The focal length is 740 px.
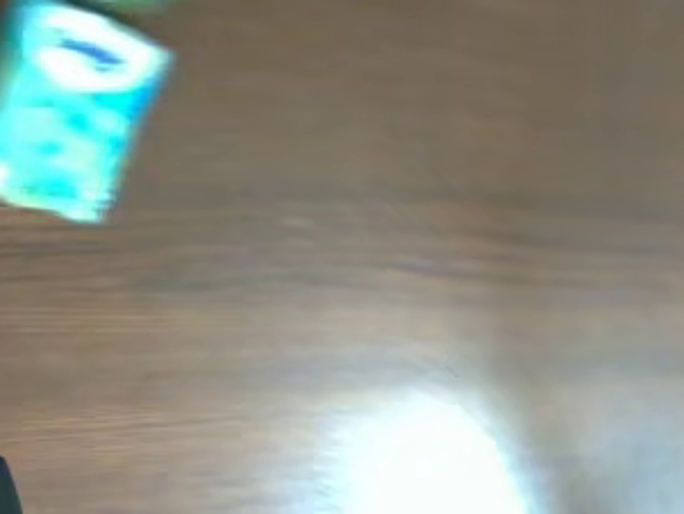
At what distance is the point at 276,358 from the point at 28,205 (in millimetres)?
131

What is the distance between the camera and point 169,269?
0.325 metres

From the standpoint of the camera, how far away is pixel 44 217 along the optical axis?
303 millimetres

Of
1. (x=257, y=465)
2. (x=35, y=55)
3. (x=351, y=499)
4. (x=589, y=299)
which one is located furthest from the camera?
(x=589, y=299)

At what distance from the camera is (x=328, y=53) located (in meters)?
0.331

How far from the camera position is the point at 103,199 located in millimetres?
309

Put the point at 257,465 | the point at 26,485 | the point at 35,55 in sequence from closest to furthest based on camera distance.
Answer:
the point at 35,55, the point at 26,485, the point at 257,465

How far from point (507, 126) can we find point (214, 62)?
0.151 m

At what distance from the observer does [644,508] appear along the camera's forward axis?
0.462m

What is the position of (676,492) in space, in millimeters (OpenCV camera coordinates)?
(218, 153, 470)

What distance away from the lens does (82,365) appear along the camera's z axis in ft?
1.050

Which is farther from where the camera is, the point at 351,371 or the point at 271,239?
the point at 351,371

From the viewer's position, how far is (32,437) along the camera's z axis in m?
0.318

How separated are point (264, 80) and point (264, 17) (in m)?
0.027

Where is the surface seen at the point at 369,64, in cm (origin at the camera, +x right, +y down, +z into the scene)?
(1.3, -8.9, 34.0)

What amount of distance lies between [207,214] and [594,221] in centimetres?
21.4

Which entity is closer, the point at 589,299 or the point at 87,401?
the point at 87,401

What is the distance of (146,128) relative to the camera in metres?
0.310

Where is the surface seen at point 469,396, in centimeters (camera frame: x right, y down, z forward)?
(6.9, 7.5, 39.6)

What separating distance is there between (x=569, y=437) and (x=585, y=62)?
214 mm

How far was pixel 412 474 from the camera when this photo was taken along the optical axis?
0.392 metres

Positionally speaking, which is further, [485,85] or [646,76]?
[646,76]

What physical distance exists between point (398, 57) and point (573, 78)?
103mm
